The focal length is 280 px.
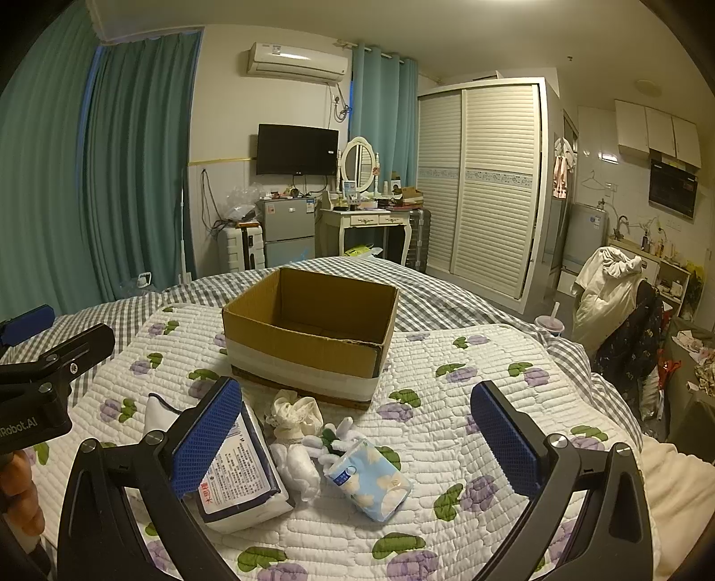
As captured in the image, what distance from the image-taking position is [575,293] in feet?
4.215

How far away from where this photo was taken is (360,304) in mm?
479

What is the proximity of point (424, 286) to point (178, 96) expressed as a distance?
229.8cm

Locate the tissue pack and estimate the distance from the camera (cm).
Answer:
(371, 483), 20.5 cm

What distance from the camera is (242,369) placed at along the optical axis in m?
0.360

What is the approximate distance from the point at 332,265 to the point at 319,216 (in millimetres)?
1573

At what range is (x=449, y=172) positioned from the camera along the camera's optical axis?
238.1 centimetres

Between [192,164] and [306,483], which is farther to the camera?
[192,164]

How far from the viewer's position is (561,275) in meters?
2.546

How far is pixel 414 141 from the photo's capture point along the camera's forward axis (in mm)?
2552

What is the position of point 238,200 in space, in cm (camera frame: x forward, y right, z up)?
(173.9, -84.3, 70.3)

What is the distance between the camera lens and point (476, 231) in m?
2.288

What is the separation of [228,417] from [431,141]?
3.015m

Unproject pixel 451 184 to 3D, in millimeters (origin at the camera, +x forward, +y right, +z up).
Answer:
(2397, 912, 1115)

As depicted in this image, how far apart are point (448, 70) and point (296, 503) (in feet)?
12.203

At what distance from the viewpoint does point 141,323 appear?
0.431 m

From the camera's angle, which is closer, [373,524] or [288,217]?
[373,524]
